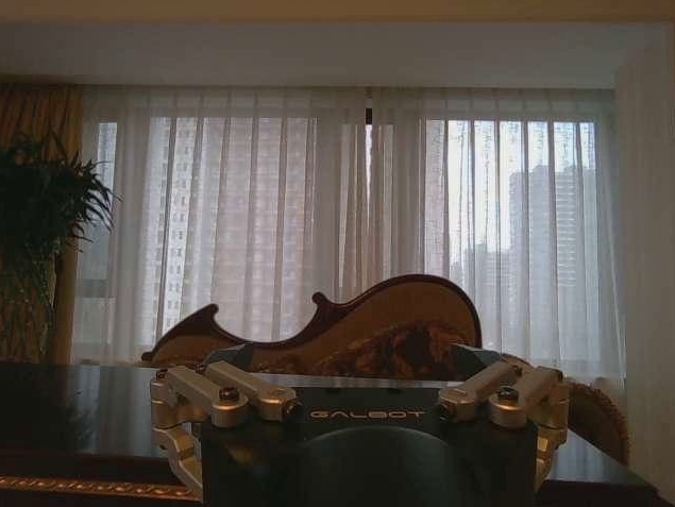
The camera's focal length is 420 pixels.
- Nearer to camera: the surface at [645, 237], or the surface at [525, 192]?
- The surface at [645, 237]
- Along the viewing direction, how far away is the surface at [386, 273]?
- 2.72 metres
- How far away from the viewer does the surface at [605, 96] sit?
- 2.79 metres
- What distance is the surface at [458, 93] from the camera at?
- 2.85 metres
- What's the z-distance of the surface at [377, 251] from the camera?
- 2.76 metres
